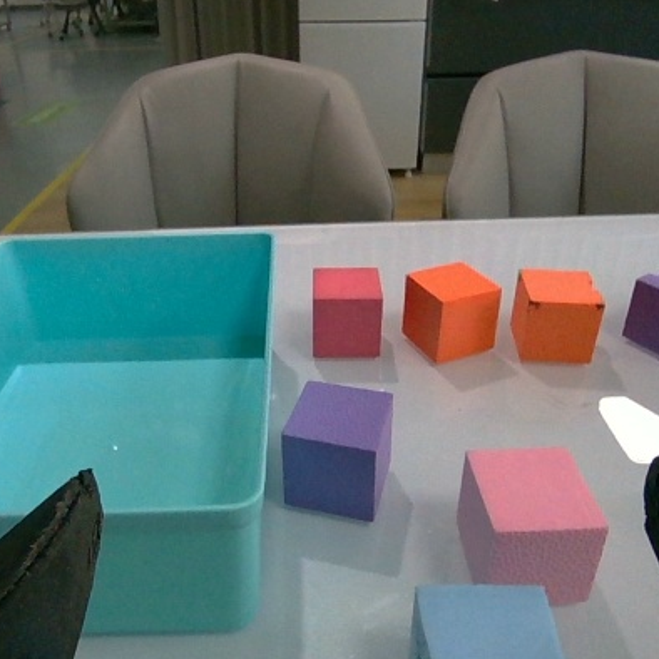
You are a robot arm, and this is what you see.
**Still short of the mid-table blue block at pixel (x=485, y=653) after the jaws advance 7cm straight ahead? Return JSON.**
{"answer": true}

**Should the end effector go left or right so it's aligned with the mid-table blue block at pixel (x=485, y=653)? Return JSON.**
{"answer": "right"}

